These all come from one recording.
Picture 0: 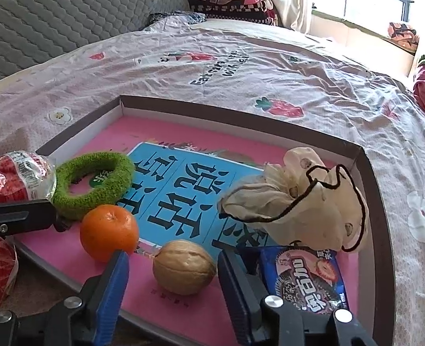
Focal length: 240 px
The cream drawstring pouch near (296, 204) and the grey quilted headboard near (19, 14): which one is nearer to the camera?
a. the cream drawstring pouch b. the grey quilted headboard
a

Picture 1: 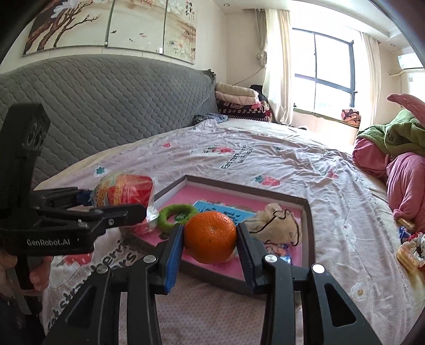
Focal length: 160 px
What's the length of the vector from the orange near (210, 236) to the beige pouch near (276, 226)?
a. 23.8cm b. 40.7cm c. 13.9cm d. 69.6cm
c

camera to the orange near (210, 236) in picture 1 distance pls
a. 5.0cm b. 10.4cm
b

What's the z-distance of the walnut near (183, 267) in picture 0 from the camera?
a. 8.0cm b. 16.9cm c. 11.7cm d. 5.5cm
c

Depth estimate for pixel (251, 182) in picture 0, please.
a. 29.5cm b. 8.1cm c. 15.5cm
c

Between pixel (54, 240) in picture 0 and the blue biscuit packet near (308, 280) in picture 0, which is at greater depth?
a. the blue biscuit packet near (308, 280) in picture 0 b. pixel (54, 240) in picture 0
b

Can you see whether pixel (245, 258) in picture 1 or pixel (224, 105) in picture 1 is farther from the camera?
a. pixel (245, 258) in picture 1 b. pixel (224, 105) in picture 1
b

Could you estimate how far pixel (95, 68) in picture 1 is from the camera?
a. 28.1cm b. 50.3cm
b

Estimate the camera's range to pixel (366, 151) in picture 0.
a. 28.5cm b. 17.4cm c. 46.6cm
a

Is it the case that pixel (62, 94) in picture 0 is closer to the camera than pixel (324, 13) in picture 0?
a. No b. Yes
b

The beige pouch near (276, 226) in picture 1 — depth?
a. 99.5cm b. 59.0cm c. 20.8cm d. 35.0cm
c

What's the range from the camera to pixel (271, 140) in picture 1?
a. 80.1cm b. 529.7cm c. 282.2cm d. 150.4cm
a

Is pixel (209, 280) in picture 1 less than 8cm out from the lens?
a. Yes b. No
b

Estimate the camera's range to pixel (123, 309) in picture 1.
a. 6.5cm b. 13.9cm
b

